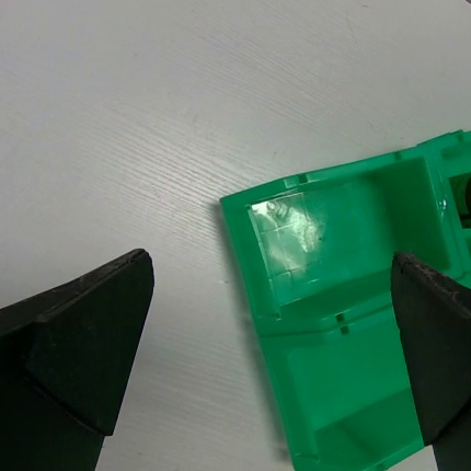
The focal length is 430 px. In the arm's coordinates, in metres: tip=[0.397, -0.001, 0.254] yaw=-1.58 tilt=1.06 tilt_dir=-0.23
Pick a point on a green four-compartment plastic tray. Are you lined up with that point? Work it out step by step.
Green four-compartment plastic tray: at (317, 236)
Going straight down, the gripper lands at: (182, 267)
Error right in the picture ≈ 0.125 m
Error up in the picture ≈ 0.030 m
Picture right, in the arm's axes = (cos(yaw), sin(yaw)) = (cos(-1.58), sin(-1.58)) = (-0.009, -1.000)
Picture up, in the arm's axes = (-sin(yaw), cos(yaw)) = (1.000, -0.009)
Move = error right * picture right + error up * picture up = 0.125 * (-0.009, -1.000) + 0.030 * (1.000, -0.009) = (0.029, -0.125) m
Goal = tip + move = (0.397, -0.001) + (0.029, -0.125) = (0.426, -0.126) m
Length of the move = sqrt(0.029^2 + (-0.125)^2) = 0.128 m
Lined up (within 0.02 m)? 0.128 >= 0.02, so no
